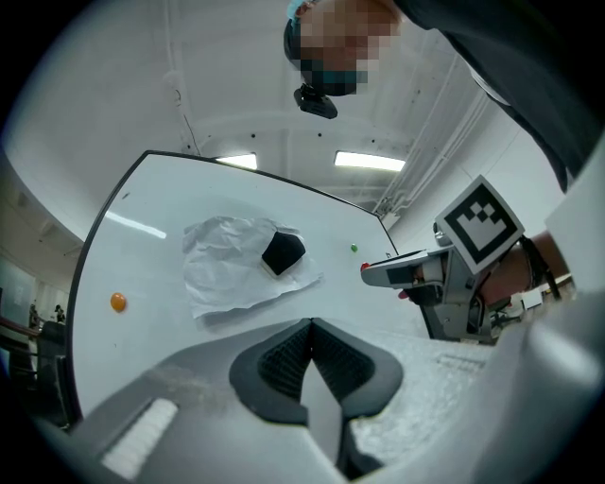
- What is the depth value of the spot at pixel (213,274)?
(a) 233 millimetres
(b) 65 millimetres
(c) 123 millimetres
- a
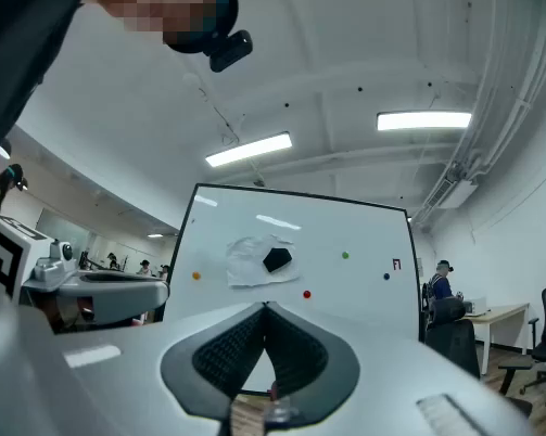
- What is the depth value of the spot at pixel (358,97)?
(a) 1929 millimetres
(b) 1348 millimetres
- a
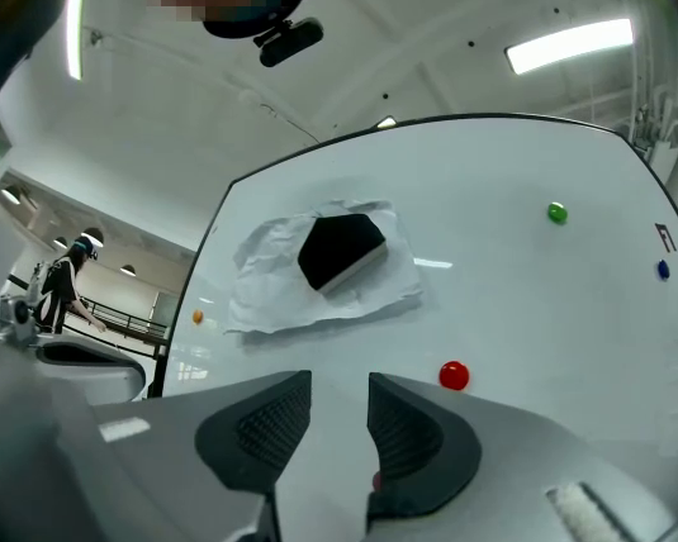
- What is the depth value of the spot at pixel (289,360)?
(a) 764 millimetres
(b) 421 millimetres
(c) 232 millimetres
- c
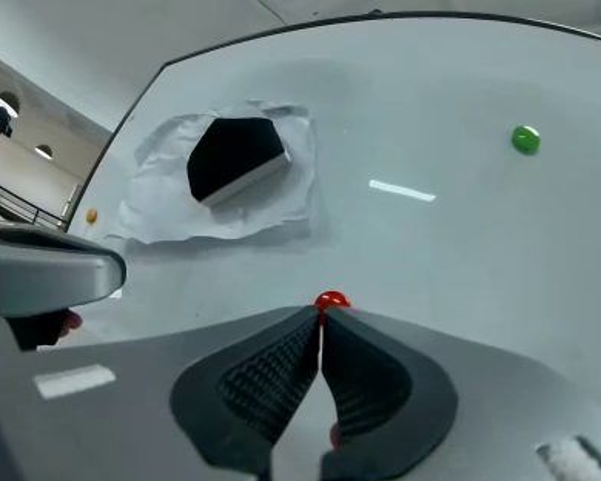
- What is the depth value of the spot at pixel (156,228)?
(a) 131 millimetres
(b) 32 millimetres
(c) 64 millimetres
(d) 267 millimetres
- d
